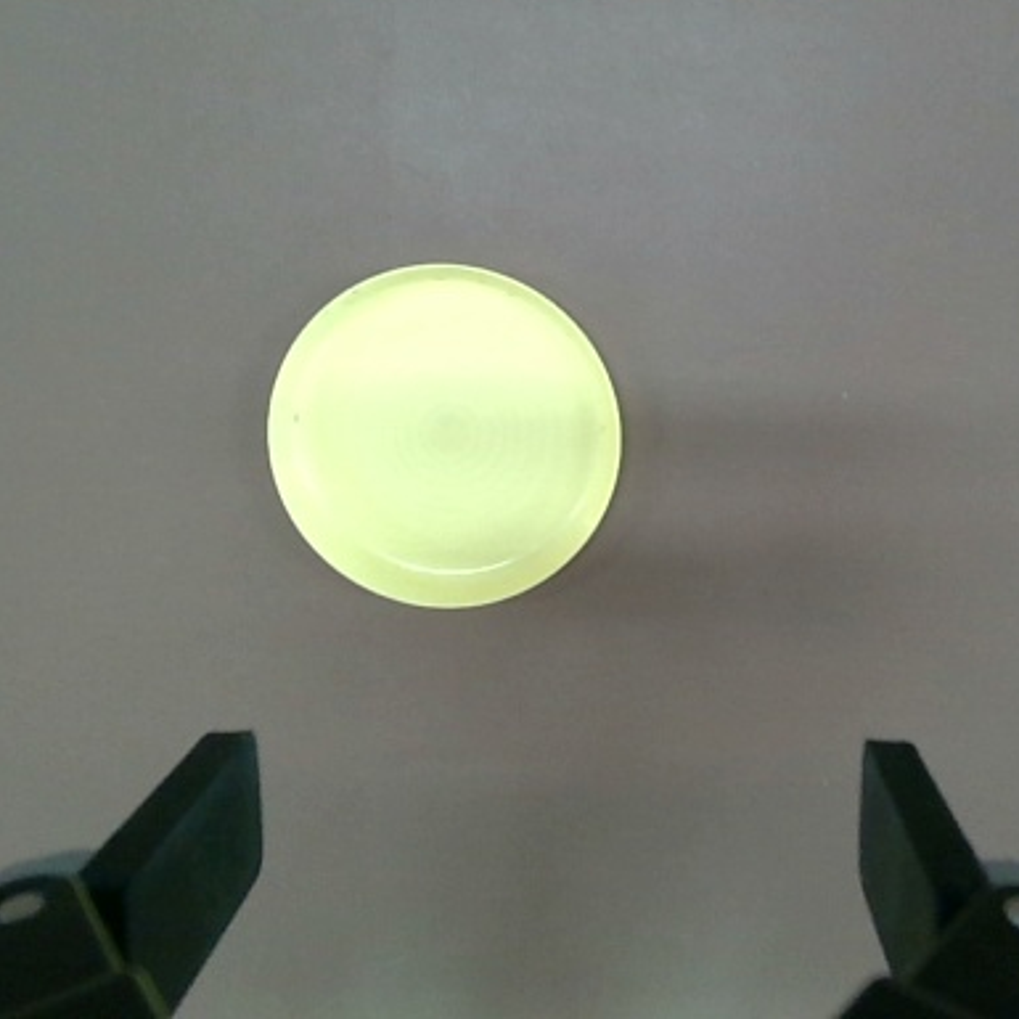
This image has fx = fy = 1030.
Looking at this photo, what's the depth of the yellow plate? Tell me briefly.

From the lens, the yellow plate is about 55.3 centimeters away.

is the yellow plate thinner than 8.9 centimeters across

no

